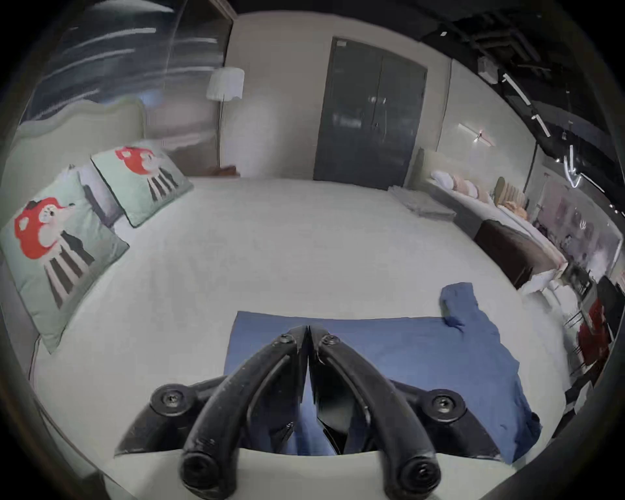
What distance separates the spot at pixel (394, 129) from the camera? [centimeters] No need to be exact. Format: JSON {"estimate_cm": 211}
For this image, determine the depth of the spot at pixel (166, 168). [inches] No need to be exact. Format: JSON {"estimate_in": 24}
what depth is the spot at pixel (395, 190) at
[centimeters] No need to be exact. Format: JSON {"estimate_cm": 101}
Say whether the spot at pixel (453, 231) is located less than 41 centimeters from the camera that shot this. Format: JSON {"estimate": false}
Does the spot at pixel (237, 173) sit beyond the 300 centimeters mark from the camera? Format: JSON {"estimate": false}
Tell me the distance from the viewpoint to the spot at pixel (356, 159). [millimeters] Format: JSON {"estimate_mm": 2385}
